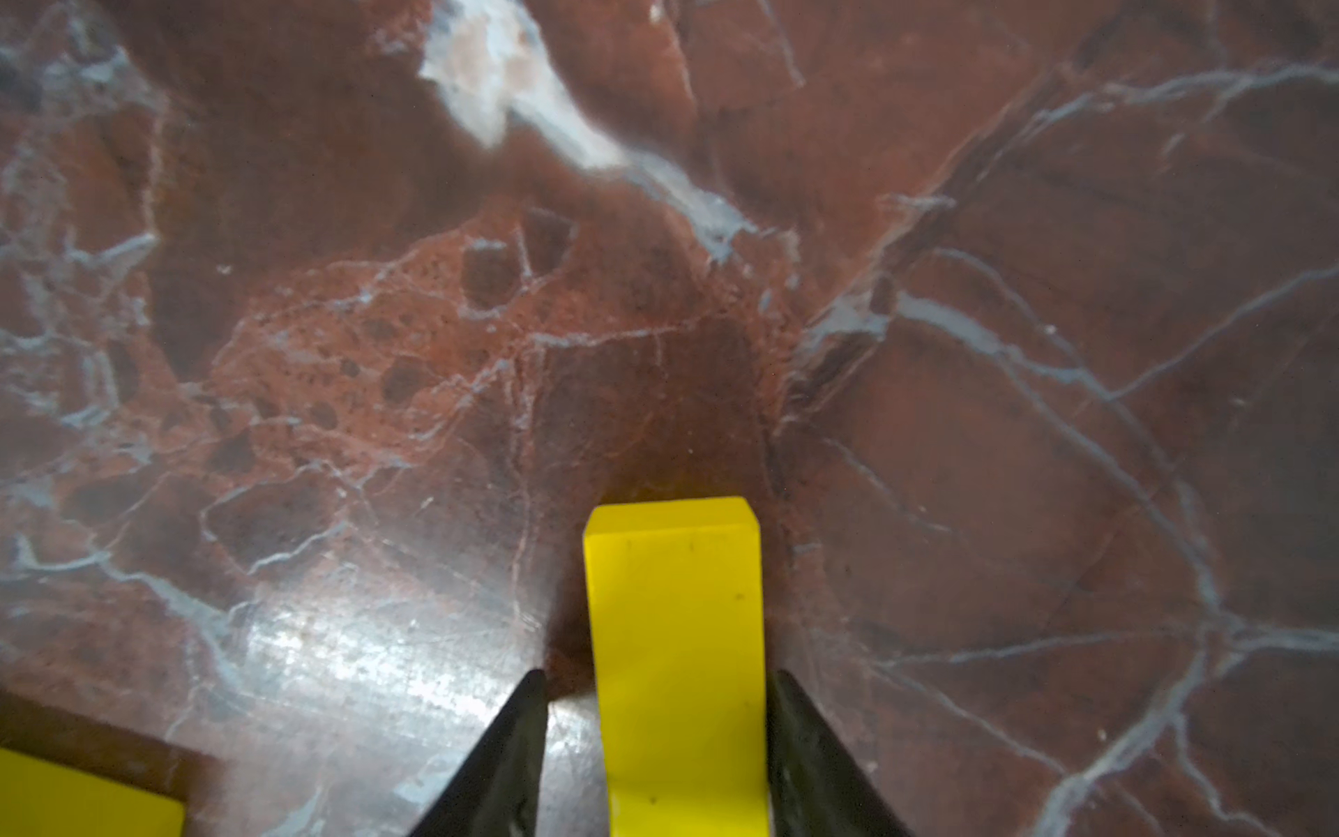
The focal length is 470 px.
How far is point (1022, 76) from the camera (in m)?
0.08
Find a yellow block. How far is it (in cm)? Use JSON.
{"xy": [671, 556], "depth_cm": 8.0}
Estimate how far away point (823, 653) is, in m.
0.10
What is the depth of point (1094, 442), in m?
0.09
